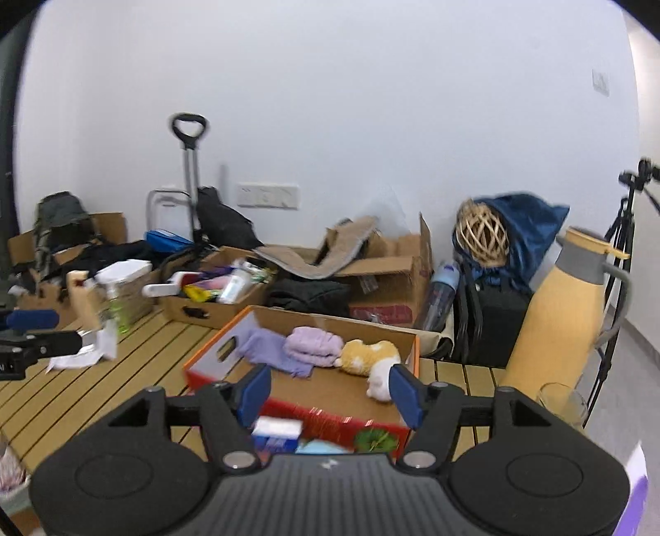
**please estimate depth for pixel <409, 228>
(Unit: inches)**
39.0 inches

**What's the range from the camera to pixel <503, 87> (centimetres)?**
72.5 centimetres

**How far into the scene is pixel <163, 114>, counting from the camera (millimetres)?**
1012 millimetres

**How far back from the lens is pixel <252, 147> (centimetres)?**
102.1 centimetres

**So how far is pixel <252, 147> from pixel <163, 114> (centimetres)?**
49.8 centimetres

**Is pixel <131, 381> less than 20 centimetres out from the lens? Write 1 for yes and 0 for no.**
0

